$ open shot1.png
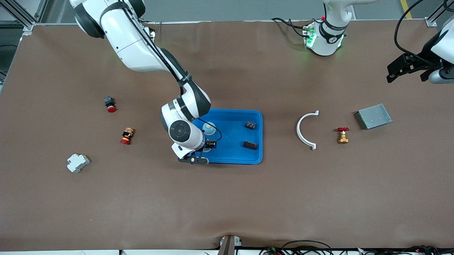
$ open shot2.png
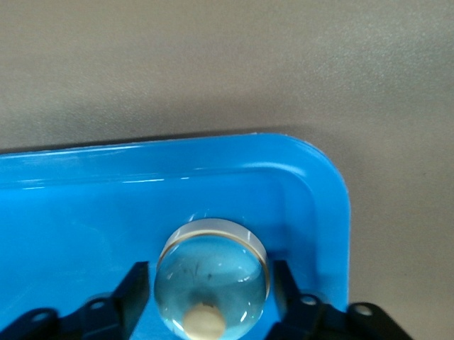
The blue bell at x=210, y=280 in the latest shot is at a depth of 0.13 m.
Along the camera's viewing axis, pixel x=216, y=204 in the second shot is 0.15 m out.
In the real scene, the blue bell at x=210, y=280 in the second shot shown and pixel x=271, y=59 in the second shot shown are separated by 0.11 m, point to point.
